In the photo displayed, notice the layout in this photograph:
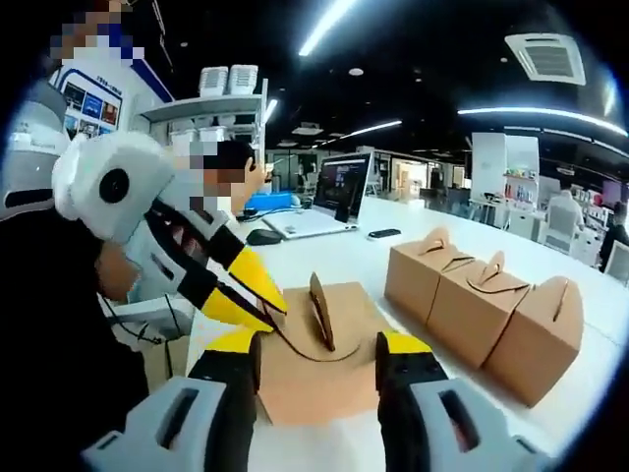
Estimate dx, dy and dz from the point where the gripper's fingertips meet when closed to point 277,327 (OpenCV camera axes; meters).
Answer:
(-0.043, 0.016, 0.023)

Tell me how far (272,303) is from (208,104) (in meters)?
2.459

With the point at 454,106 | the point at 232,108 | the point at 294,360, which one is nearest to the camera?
the point at 294,360

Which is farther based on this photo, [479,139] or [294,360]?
[479,139]

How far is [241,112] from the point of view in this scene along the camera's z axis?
217.4 centimetres

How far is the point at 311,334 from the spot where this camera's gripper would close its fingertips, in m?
0.030

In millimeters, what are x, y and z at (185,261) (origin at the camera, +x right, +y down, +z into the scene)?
(-93, 16, 124)

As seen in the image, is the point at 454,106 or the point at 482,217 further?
the point at 482,217

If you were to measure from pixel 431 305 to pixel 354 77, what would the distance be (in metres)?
3.576

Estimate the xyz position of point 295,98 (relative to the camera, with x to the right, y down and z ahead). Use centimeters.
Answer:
(-45.6, -283.0, 354.0)

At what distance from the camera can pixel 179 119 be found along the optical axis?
1.978 m

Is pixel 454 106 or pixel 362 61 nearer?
pixel 362 61

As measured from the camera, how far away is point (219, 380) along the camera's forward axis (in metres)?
0.060

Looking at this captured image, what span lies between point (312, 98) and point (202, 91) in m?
2.570

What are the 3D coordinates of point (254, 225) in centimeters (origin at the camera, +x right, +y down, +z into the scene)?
(-23.3, -4.4, 73.8)

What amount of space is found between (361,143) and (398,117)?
1590mm

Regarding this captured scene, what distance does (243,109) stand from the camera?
6.768ft

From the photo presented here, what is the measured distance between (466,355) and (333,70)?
3.513m

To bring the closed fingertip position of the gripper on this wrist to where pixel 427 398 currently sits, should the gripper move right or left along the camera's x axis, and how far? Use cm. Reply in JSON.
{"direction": "right", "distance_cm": 2.6}

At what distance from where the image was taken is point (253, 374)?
7.3 cm

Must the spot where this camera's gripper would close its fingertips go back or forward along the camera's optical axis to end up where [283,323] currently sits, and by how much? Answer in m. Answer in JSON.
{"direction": "forward", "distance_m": 0.028}

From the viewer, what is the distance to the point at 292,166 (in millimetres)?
5614

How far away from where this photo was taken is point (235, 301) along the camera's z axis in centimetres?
13.9

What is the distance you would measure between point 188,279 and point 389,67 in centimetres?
334.4

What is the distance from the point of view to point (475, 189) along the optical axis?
3.561 metres

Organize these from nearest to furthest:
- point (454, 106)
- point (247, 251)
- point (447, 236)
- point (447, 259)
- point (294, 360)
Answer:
point (294, 360), point (247, 251), point (447, 259), point (447, 236), point (454, 106)

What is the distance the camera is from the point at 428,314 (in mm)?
222
